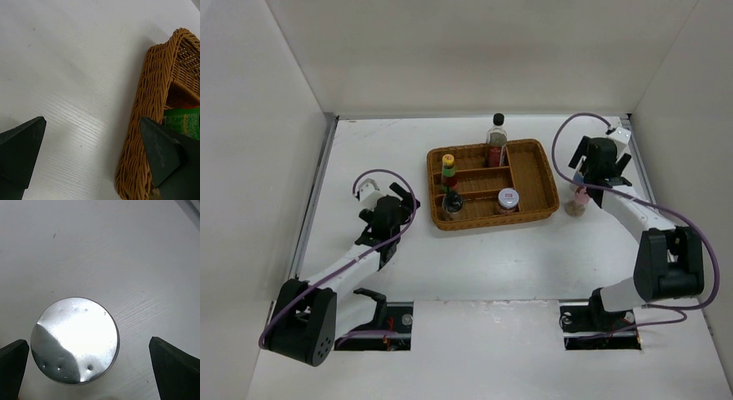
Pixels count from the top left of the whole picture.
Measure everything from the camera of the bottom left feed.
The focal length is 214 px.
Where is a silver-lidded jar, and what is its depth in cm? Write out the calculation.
Location: (75, 340)
Opposite edges: (30, 340), (118, 340)
Span in the image = 118 - 30 = 88 px
Physical span ≈ 5.7 cm
Distance = focal length × physical span / span in the image = 214 × 5.7 / 88 = 13.9 cm
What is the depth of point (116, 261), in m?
0.31
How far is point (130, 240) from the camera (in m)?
0.31
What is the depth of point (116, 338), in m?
0.14
